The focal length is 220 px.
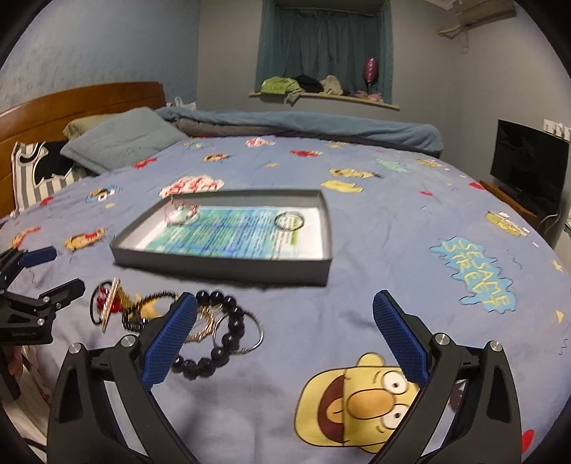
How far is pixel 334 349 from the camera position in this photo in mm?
156

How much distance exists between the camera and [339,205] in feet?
1.299

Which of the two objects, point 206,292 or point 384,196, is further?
point 384,196

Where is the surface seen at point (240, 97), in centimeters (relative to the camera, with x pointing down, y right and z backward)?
(-150.1, -46.1, -204.9)

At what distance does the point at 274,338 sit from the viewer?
0.167m

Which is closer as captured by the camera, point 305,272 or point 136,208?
point 305,272

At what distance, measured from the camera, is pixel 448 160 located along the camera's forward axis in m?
1.817

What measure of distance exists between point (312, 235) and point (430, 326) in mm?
195

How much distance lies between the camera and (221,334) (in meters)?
0.173

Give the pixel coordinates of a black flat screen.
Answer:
(528, 164)

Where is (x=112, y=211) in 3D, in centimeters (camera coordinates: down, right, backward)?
(-5.3, -39.4, -39.5)

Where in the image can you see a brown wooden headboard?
(71, 104)

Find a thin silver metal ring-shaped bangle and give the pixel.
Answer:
[290, 220]

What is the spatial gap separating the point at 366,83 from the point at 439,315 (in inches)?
116.58

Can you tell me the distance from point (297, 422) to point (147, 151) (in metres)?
1.081

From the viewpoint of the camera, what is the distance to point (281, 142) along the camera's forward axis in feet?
3.292

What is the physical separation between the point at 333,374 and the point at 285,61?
299.5 cm

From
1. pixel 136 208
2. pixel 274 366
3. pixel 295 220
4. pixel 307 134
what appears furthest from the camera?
pixel 307 134

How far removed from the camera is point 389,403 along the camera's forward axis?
0.113 meters

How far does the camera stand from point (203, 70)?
1.882 m
